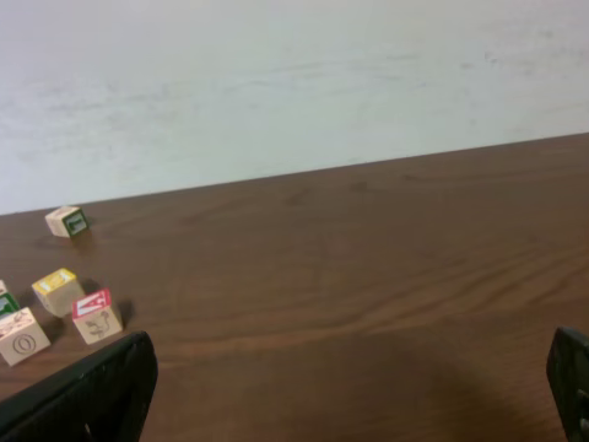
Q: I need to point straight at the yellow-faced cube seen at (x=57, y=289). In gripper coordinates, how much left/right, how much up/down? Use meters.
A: Left 0.266 meters, down 0.138 meters.
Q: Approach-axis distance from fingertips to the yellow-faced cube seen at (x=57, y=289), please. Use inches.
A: ~9.1 inches.
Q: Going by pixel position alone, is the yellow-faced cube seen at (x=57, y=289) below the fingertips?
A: No.
